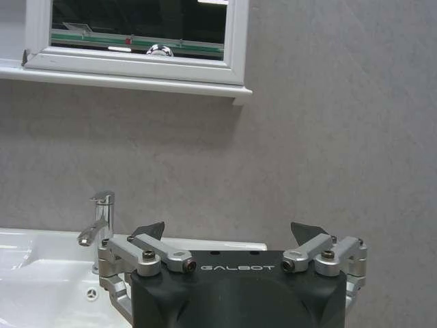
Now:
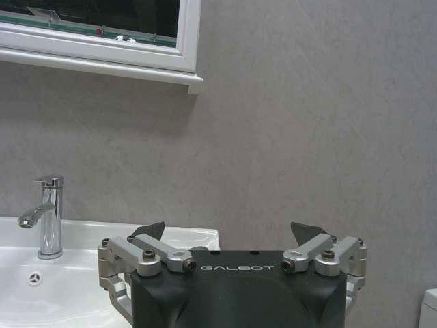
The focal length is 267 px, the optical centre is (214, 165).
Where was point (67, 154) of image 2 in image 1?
[116, 170]
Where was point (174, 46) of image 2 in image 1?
[221, 58]
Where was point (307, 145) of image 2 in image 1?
[358, 154]
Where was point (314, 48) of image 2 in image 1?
[364, 51]
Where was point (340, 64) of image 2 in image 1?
[393, 66]
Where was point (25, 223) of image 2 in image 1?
[84, 241]
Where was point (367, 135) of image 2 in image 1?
[425, 141]
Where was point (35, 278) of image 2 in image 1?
[91, 293]
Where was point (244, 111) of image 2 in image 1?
[290, 121]
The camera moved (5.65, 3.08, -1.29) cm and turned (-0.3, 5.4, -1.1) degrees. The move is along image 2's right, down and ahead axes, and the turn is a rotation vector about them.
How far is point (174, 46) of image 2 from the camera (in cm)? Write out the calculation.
Match in image 1: (221, 58)
Lens distortion: small
With the camera's turn undone = (221, 58) rotated by (0.3, -5.4, 1.1) degrees = (198, 56)
Shift in x = 198 - 174 = 24 px
Pixels from centre = 198 - 214 = -16 px
Depth = (focal length * move right - pixels from centre * move ahead) / shift = (267 * 5.65 - (-16) * (-1.29)) / 24 = (1508.55 - 20.64) / 24 = 1487.91 / 24 = 62.0 cm
